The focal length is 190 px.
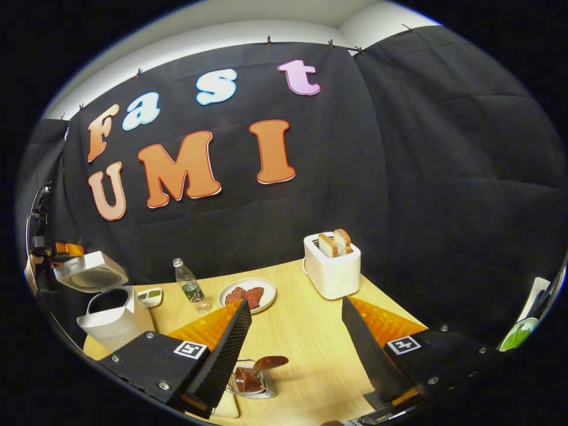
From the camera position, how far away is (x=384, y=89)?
659 mm

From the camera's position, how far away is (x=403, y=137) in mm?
670

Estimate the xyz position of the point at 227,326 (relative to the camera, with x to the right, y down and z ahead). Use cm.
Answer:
(-3.6, 8.0, 9.6)

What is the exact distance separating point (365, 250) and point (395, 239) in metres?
0.178

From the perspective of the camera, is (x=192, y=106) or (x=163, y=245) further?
(x=163, y=245)

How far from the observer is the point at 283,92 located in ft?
2.311

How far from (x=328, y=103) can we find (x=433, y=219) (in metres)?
0.751

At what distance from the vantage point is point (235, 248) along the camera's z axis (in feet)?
2.694

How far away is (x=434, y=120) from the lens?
49.2cm

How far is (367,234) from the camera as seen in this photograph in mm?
909

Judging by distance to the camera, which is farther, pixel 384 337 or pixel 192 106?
pixel 192 106

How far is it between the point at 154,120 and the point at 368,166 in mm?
1057

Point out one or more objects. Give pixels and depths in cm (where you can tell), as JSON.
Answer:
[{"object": "wire chopstick holder", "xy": [254, 386]}, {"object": "brown wooden spoon", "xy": [270, 361]}, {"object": "small dish", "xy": [151, 296], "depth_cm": 59.9}, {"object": "wooden table", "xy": [309, 342], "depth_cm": 34.7}, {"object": "white toaster", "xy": [332, 266], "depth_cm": 46.1}, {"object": "small bottle", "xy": [190, 287], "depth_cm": 49.0}]

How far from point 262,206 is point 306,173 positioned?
0.809ft

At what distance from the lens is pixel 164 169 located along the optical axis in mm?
685

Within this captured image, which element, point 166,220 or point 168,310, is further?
point 166,220

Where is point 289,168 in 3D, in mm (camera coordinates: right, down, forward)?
(23, -215, 791)

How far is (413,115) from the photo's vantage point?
1.884ft
